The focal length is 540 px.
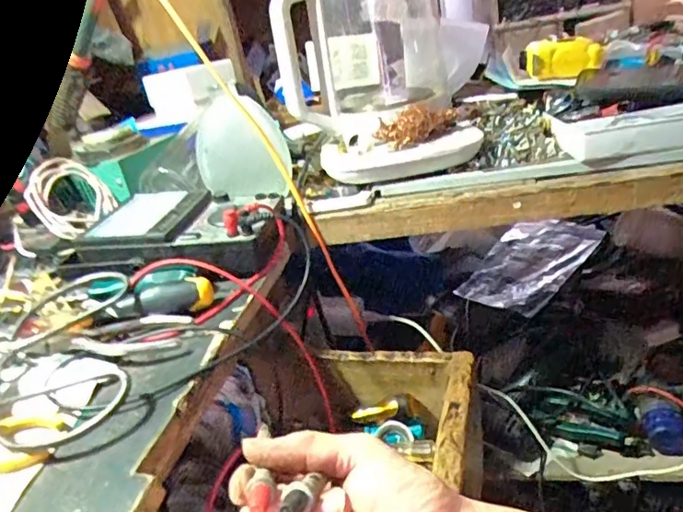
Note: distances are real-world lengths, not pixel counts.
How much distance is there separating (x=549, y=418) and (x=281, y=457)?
53.4cm

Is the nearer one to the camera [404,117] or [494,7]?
[404,117]

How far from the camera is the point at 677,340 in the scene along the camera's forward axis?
2.297ft

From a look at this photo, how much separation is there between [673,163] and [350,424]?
1.179ft

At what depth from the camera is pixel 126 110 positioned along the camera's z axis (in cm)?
89.6

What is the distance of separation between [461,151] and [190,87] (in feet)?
1.309

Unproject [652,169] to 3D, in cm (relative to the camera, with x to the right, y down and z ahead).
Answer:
(26.9, -7.5, 46.5)

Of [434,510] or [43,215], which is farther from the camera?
[43,215]

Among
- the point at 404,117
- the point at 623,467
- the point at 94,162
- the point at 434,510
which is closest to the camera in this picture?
the point at 434,510

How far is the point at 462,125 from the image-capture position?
571mm

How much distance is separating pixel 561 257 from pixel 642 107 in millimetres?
365

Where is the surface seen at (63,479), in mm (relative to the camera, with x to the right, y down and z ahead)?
(-152, 123, 294)

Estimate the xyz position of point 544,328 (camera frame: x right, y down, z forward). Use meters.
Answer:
(0.293, 0.104, 0.776)

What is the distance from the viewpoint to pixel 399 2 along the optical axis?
2.016ft

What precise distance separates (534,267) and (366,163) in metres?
0.420

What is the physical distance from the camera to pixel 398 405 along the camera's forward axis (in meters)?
0.457

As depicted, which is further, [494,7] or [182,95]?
[494,7]

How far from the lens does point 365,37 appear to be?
66.9 centimetres

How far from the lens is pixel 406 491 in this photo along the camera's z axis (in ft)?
0.863

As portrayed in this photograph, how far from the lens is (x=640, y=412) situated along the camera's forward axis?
0.687 meters

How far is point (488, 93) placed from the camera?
650 millimetres

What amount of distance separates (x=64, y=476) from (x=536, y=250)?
724mm

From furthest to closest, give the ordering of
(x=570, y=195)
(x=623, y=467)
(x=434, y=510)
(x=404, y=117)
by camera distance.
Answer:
(x=623, y=467) > (x=404, y=117) > (x=570, y=195) > (x=434, y=510)
